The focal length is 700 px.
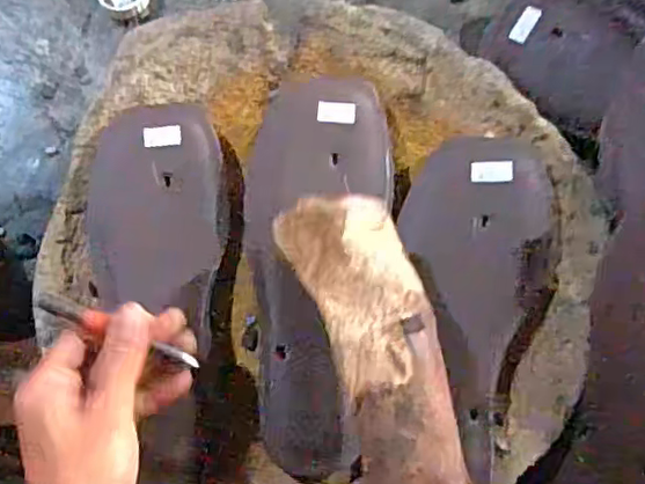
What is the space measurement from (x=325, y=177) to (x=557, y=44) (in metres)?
0.21

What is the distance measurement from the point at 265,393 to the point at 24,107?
0.31m

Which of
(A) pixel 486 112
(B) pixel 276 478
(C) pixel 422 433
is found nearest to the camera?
(C) pixel 422 433

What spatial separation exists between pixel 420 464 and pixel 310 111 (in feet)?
0.75

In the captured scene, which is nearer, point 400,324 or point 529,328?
point 400,324

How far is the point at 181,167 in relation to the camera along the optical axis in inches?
17.99

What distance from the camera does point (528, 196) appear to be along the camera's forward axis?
465 millimetres

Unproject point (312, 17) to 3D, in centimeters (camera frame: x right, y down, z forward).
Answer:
(-1.0, -15.2, 49.0)

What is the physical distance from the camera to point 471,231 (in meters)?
0.47

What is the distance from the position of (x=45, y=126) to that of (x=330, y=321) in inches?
11.93

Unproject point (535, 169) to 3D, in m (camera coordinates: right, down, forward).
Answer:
(0.130, -0.044, 0.466)

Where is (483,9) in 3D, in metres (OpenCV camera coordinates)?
(0.118, -0.176, 0.571)

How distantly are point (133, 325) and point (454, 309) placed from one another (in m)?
0.21

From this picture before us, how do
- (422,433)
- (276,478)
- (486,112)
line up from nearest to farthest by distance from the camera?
(422,433)
(276,478)
(486,112)

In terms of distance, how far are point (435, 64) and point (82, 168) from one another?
24.7 centimetres

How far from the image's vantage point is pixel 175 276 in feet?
1.46

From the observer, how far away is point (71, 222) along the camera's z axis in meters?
0.46

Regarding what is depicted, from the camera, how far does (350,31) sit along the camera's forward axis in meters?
0.49

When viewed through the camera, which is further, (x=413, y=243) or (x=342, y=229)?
(x=413, y=243)

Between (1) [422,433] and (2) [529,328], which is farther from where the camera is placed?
(2) [529,328]

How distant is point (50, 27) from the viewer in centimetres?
55.5

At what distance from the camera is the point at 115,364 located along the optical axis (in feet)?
1.16

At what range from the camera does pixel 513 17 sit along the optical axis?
0.56 metres
